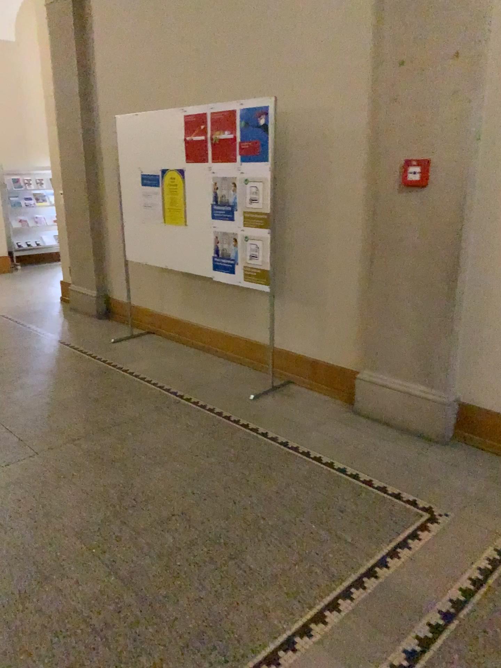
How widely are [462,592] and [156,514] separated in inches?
51.2

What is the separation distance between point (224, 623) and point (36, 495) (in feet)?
3.99

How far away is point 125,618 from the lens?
1.94 meters

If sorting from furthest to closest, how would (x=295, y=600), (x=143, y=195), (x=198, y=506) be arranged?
(x=143, y=195)
(x=198, y=506)
(x=295, y=600)

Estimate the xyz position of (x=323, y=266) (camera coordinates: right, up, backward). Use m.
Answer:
(0.50, 0.41, -3.72)

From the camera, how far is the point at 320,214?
367 cm

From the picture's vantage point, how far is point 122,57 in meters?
4.93

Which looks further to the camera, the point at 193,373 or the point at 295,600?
the point at 193,373

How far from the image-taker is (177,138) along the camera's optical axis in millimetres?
4164

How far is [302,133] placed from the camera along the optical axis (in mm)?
3627

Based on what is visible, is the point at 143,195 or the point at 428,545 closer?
the point at 428,545

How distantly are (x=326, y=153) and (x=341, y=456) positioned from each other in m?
1.88

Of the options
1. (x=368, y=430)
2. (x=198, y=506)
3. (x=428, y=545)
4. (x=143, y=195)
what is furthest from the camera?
(x=143, y=195)

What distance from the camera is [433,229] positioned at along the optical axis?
2986 millimetres

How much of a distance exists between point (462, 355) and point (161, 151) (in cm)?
270

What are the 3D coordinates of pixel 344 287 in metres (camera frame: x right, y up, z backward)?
(0.62, 0.26, -3.61)

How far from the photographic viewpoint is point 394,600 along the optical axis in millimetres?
2012

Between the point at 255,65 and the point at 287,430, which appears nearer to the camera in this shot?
the point at 287,430

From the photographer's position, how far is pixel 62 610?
1.97 m

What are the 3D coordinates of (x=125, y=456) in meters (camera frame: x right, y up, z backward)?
(-0.68, -0.71, -3.01)

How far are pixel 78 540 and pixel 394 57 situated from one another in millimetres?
2834

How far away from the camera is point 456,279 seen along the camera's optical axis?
3.03 meters

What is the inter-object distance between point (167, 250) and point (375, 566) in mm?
3015
